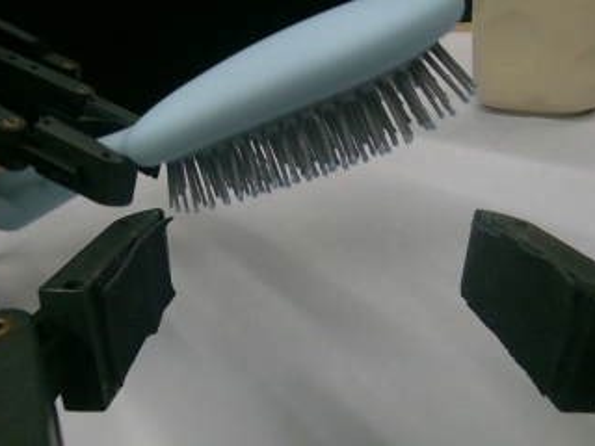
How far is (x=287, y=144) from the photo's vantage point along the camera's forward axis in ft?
0.43

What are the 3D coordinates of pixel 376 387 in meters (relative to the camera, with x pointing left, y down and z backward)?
(-0.028, 0.059, -0.147)

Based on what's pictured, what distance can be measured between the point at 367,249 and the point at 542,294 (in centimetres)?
12.9

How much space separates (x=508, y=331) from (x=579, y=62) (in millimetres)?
217

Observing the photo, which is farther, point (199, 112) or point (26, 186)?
point (26, 186)

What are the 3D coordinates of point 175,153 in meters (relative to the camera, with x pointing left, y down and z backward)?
(0.043, -0.024, -0.139)

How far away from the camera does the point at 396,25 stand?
0.11 metres

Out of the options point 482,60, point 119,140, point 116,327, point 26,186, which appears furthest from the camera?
point 482,60

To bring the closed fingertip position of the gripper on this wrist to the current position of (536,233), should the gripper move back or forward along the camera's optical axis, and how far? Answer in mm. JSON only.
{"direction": "back", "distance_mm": 26}

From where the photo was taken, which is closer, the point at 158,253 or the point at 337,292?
the point at 158,253

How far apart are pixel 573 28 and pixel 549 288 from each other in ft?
0.71

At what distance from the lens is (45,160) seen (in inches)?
5.79

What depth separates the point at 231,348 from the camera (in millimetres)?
175

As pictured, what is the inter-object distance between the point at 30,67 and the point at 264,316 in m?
0.15

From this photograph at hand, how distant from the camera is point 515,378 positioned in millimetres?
138

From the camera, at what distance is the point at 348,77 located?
117 millimetres

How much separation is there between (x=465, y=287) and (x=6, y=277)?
286 millimetres

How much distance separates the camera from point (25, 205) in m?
0.17

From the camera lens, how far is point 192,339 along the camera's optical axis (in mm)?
184

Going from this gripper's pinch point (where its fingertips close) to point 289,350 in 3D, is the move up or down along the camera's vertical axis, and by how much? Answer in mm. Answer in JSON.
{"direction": "down", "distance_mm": 46}

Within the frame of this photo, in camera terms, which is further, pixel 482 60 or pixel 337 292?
pixel 482 60

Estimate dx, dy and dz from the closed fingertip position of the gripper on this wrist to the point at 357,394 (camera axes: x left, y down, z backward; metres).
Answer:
(-0.017, 0.055, -0.033)

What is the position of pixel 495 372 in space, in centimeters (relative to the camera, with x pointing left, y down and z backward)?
(-6.8, 5.2, -14.1)

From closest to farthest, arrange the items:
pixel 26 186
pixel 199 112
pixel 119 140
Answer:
pixel 199 112
pixel 119 140
pixel 26 186

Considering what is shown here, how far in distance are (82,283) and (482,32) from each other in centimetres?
27.5

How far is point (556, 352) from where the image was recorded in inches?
2.86

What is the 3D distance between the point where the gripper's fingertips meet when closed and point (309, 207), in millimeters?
135
